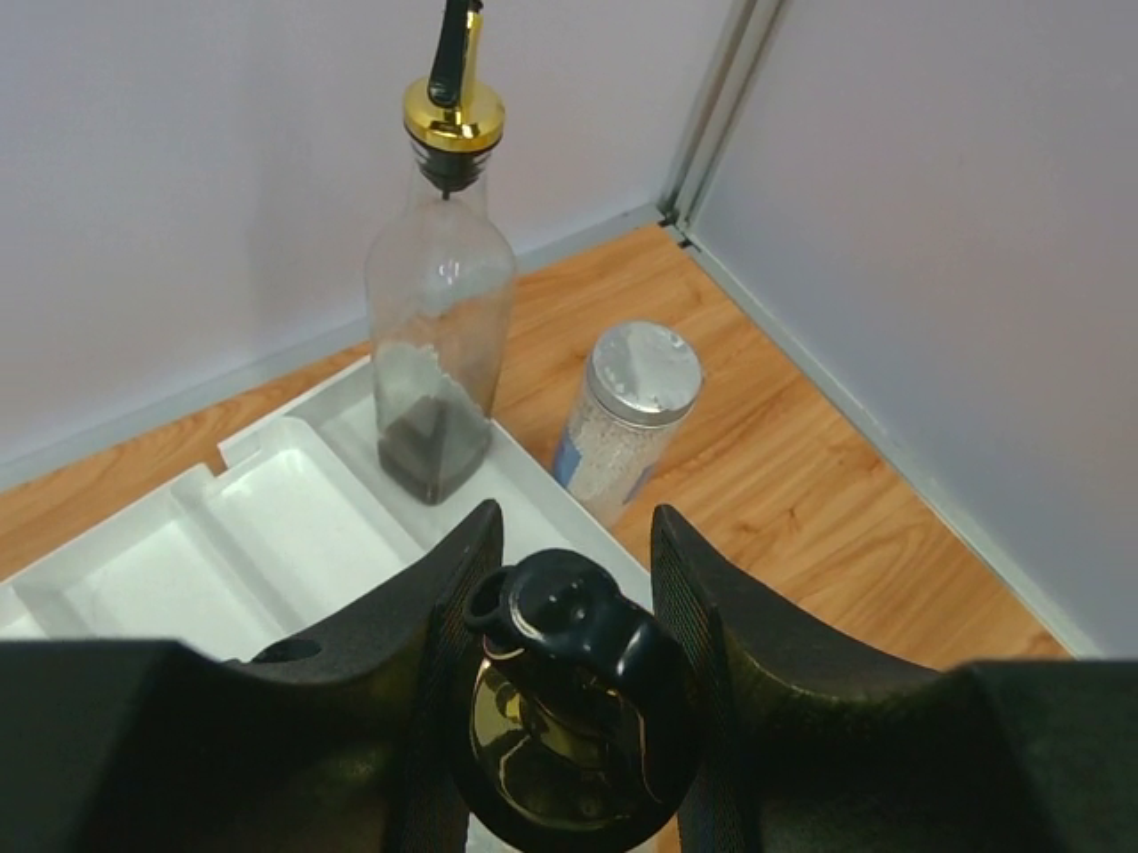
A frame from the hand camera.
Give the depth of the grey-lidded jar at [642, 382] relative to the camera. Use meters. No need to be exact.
0.34 meters
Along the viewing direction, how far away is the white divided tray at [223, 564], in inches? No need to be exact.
15 inches
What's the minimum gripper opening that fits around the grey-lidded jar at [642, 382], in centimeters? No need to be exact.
5 centimeters
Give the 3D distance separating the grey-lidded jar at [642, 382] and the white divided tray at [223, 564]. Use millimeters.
258 millimeters
